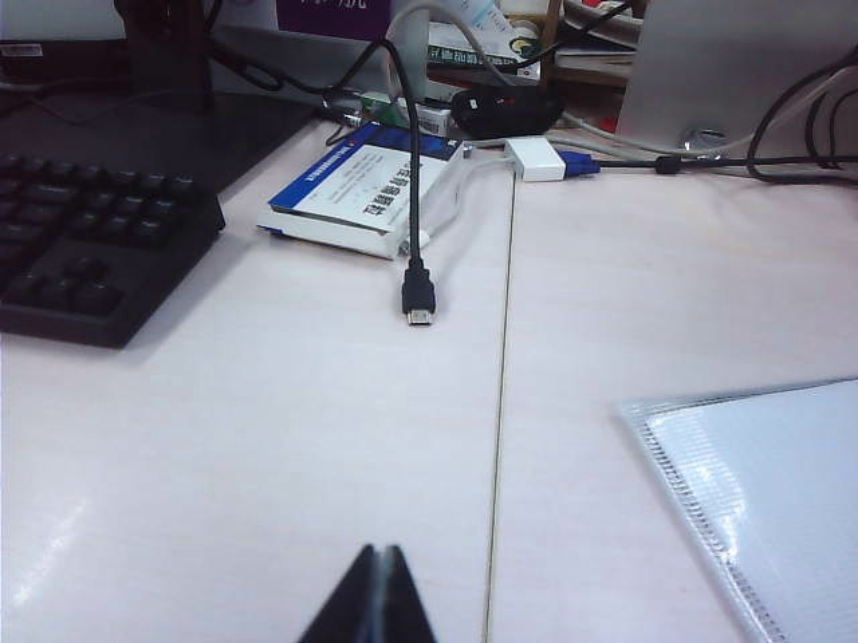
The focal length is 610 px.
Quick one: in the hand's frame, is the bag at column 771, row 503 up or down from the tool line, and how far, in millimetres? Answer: 126 mm down
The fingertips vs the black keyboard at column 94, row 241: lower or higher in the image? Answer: lower
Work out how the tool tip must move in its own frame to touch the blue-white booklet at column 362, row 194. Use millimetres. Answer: 49 mm left / 50 mm down / 357 mm forward
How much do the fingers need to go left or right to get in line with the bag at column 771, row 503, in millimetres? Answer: 157 mm right
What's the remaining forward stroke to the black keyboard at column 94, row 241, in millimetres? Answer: 258 mm
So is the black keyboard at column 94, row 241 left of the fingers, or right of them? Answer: left
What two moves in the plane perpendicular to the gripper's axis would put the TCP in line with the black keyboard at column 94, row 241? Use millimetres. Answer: 189 mm left / 48 mm down
